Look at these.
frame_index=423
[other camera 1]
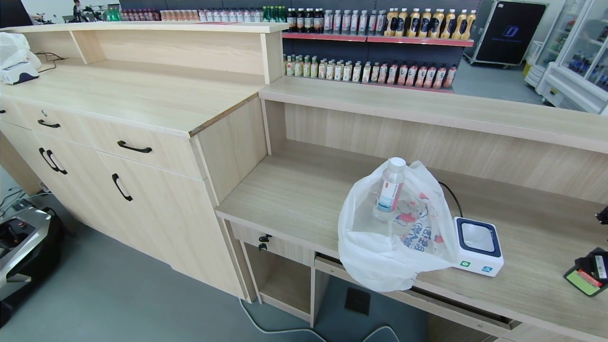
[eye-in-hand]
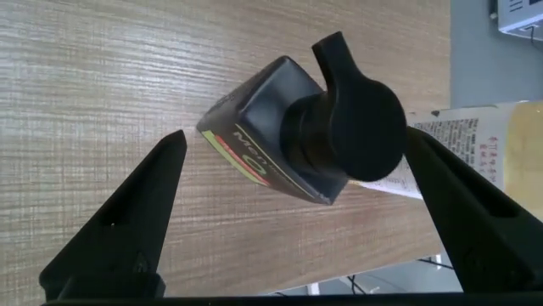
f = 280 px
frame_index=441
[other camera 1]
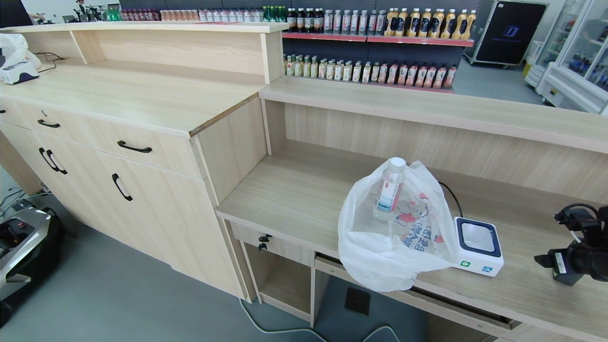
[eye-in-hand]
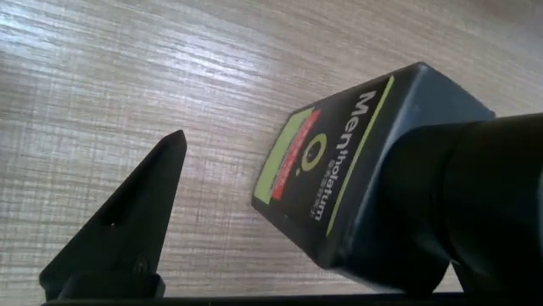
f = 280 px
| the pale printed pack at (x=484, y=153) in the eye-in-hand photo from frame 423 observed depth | 0.144 meters |
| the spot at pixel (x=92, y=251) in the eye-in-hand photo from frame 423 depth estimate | 0.069 meters |
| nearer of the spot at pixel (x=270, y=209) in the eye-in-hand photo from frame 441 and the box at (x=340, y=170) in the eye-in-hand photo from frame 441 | the box at (x=340, y=170) in the eye-in-hand photo from frame 441 |
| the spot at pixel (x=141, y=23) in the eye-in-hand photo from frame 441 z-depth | 0.139 meters |
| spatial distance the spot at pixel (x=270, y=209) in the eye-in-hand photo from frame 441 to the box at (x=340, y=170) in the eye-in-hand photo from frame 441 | 0.051 meters |
